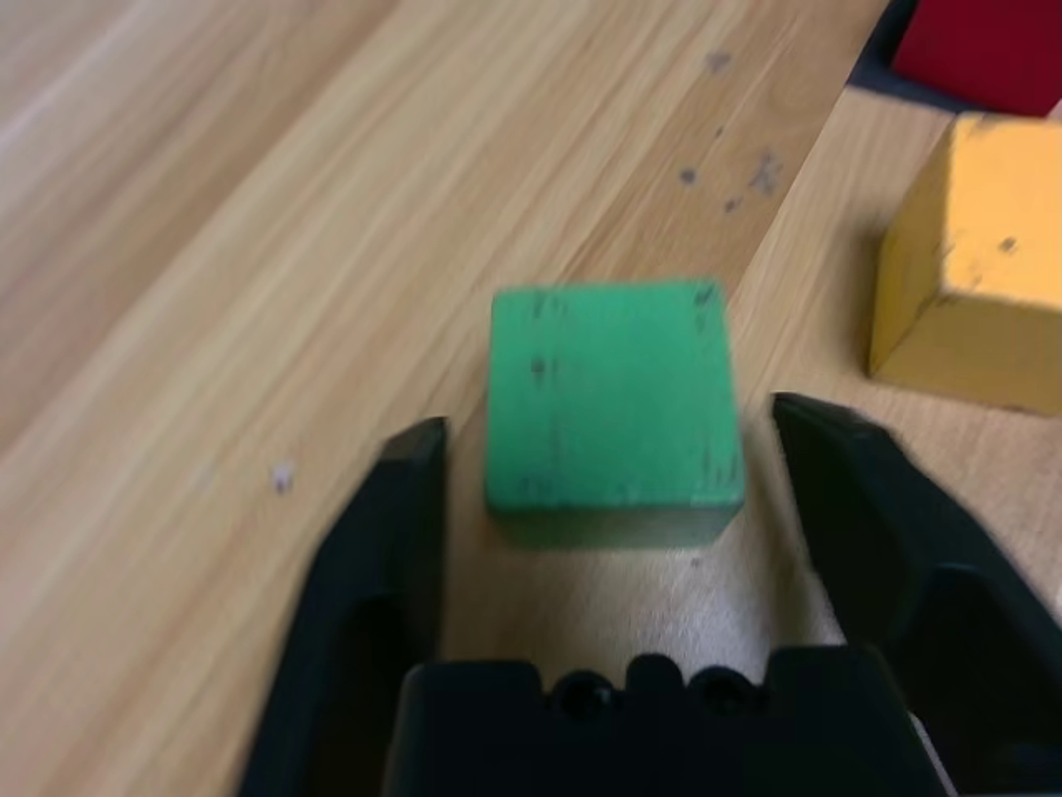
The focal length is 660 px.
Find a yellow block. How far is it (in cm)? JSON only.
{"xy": [968, 314], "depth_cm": 12.2}
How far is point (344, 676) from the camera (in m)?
0.073
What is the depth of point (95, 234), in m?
0.191
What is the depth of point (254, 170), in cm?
19.6
